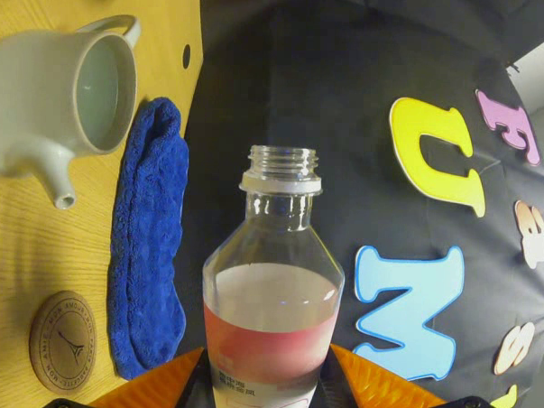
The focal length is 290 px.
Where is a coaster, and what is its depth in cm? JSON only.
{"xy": [59, 328], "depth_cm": 14.1}
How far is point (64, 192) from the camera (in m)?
0.077
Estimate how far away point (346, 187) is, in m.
0.570
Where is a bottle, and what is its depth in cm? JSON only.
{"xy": [272, 273], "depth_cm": 9.8}
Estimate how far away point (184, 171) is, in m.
0.436
